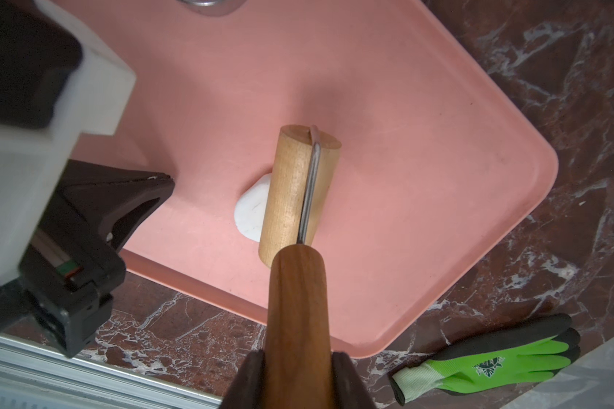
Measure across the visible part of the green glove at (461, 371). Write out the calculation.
Physical span ≈ 23.9 cm
Endpoints: (394, 391), (579, 338)
Apparent span = √((579 - 394)² + (391 - 338)²) = 192 px
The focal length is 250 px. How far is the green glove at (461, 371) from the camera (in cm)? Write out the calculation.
Distance from the camera = focal length × physical span / apparent span = 250 × 23.9 / 192 = 31.1 cm
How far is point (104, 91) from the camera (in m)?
0.082
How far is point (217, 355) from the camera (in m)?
0.297
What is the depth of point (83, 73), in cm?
7.3
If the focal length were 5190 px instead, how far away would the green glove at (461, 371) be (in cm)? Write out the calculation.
Distance from the camera = focal length × physical span / apparent span = 5190 × 23.9 / 192 = 646.0 cm
